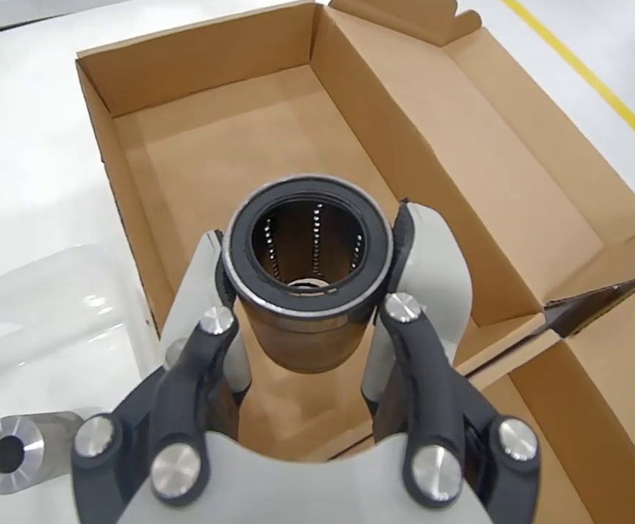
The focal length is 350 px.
[request] Range to pixel (7, 201)?
A. 27 cm
B. 7 cm
C. 14 cm
[reply] A.
[request] Depth-wise, how much farther is pixel (587, 152) than the bearing seen at (305, 330)?
A. 42 cm
B. 72 cm
C. 25 cm
[reply] C.
[request] quick q: pixel (316, 437) farther from cam than pixel (302, 72)?
A. Yes
B. No
[reply] B.
[request] How far into the scene is pixel (404, 291), counting from the camera?
A. 21 cm
B. 10 cm
[reply] B.
[request] Compute the depth of pixel (467, 248) in camera coordinates.
A. 46 cm
B. 25 cm
C. 157 cm
D. 85 cm
[reply] B.
